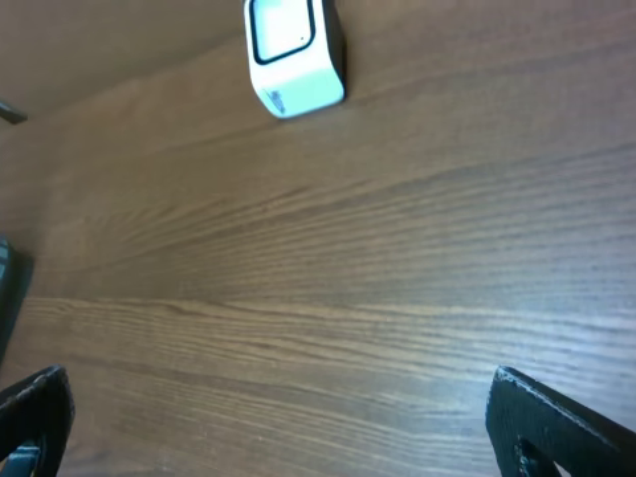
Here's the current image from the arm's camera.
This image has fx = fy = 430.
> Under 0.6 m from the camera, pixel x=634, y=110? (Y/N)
Y
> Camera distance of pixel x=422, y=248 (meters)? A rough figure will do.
It's 0.36 m away.
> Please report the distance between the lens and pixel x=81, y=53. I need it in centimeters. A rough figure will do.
Roughly 66 cm.
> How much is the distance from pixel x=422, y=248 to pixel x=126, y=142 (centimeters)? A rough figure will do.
It's about 48 cm.
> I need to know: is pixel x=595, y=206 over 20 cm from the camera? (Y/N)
Y
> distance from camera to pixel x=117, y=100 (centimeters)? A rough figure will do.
Depth: 69 cm.
